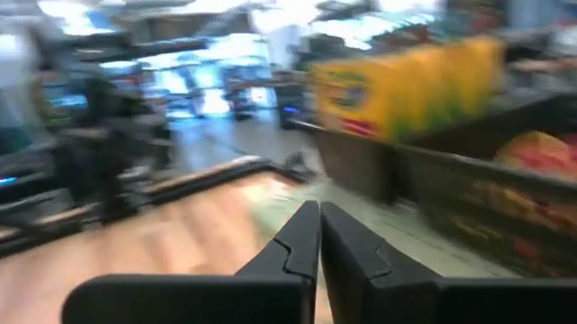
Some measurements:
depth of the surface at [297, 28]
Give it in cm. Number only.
406.8

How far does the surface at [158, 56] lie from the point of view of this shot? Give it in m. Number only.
4.012

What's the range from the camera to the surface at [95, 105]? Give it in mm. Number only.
562

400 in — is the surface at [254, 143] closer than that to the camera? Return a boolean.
True

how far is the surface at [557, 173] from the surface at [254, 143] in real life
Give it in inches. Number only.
174.1

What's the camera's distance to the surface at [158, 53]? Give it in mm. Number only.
4012

